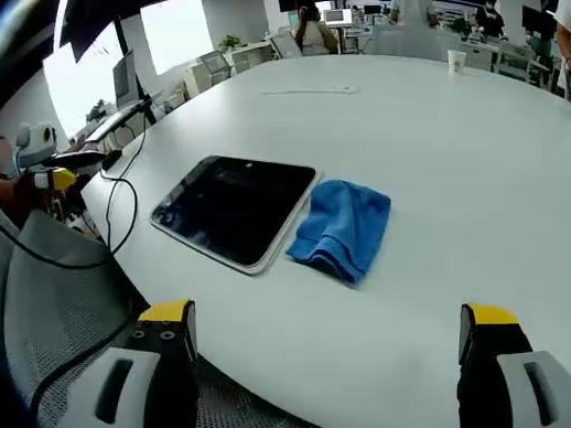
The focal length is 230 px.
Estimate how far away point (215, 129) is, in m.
0.493
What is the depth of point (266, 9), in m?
4.170
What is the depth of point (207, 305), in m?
0.187
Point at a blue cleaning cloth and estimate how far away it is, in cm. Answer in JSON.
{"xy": [338, 239], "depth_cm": 19.1}
